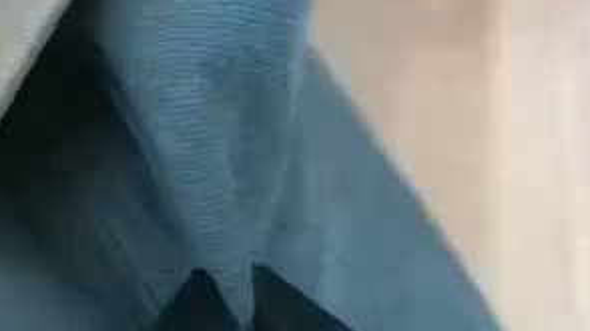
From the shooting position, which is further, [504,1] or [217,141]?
[504,1]

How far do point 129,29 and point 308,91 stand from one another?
0.155 feet

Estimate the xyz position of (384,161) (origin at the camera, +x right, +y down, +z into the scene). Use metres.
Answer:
(0.018, -0.001, 0.149)

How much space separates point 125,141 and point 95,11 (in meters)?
0.023

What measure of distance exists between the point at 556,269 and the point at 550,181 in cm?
2.1

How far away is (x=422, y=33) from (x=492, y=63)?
0.71 inches

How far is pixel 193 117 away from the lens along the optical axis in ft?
0.345

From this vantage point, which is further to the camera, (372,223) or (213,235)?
(372,223)

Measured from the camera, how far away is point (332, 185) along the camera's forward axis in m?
0.138

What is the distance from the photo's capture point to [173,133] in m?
0.104

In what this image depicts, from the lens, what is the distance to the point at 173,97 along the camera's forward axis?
0.343 feet

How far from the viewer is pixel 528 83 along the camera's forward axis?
166 millimetres

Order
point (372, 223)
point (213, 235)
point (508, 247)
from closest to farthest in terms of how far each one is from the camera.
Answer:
point (213, 235) → point (372, 223) → point (508, 247)

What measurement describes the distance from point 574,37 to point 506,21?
17mm

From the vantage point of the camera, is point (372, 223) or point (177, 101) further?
point (372, 223)

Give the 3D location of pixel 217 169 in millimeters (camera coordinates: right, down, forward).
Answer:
(-13, 1, 105)

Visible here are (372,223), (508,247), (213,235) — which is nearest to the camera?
(213,235)

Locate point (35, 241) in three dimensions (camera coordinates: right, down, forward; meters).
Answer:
(-0.049, 0.015, 0.117)

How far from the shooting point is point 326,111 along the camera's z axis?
0.143 metres

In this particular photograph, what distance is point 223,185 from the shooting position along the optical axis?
4.14 inches

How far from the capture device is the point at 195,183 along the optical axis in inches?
4.07

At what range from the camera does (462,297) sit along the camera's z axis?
151mm
